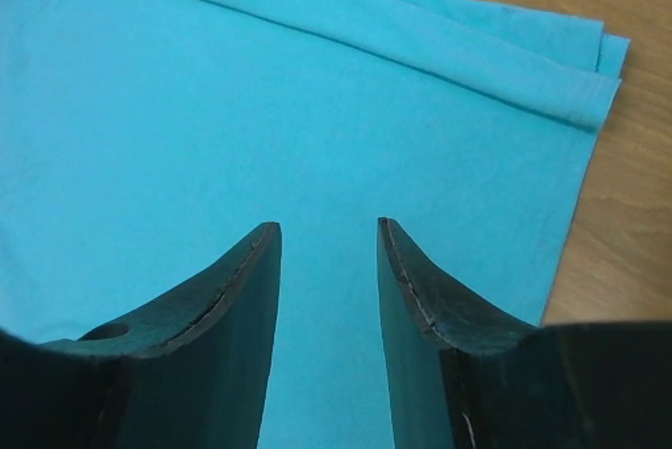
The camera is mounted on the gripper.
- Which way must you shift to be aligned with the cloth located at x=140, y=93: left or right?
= left
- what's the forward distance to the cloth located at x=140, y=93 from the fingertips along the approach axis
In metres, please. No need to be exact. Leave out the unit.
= 0.21
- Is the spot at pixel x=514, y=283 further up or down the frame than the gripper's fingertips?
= down
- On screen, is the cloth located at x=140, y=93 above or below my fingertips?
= above
